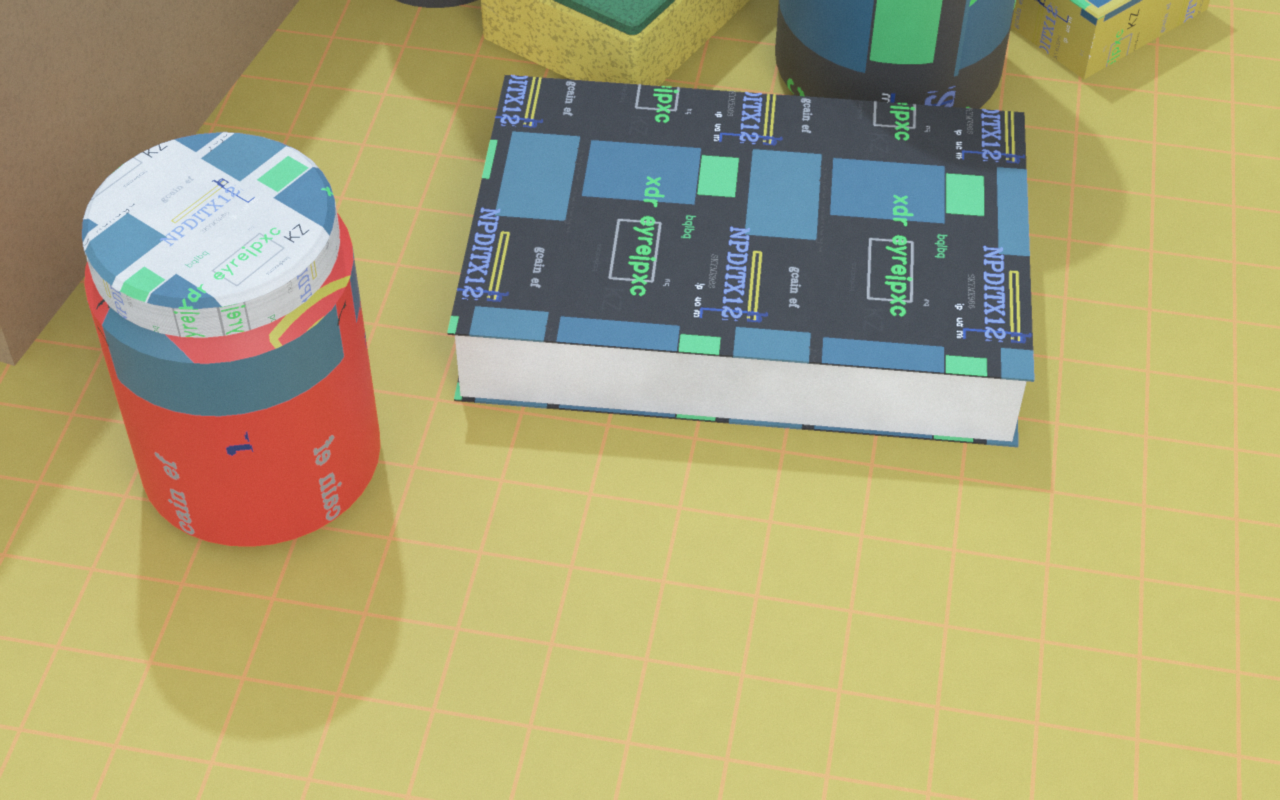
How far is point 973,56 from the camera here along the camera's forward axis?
69.5cm

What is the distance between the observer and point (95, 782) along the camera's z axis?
0.55m

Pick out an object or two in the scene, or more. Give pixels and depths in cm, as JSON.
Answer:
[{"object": "jar", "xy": [233, 336], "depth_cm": 52.9}]

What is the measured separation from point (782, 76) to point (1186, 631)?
0.861ft

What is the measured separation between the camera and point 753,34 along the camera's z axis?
2.483 feet

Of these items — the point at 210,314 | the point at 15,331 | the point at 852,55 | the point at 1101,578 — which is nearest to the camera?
the point at 210,314

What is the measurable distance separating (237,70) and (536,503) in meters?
0.23

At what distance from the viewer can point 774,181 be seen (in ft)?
2.15

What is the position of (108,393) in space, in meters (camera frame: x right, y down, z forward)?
(-0.171, -0.002, 0.638)

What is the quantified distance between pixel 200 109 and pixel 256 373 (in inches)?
8.40

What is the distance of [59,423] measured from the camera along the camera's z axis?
629mm

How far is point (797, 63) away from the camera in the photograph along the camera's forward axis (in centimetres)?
71.4

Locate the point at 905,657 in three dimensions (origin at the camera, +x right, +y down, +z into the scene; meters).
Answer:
(0.077, 0.075, 0.574)

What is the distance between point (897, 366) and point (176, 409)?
8.45 inches

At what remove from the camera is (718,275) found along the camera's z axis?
2.062 feet

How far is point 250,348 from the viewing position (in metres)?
0.53

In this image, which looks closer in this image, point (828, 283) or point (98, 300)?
point (98, 300)

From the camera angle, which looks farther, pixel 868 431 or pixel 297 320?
pixel 868 431
